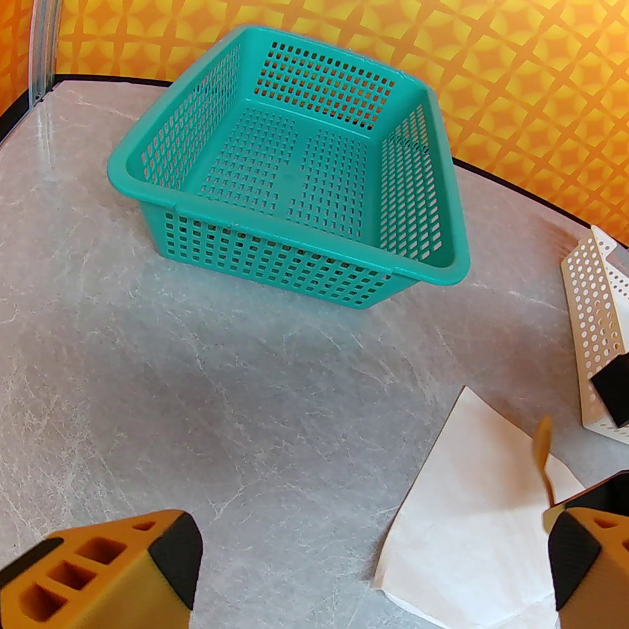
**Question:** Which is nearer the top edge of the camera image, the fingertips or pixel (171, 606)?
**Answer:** the fingertips

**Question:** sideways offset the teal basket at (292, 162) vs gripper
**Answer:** left 0.058 m

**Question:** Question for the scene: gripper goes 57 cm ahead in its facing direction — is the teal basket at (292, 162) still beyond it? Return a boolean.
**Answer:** false

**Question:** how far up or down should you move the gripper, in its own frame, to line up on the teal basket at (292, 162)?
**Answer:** up 0.052 m

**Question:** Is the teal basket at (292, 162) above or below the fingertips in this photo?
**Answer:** above

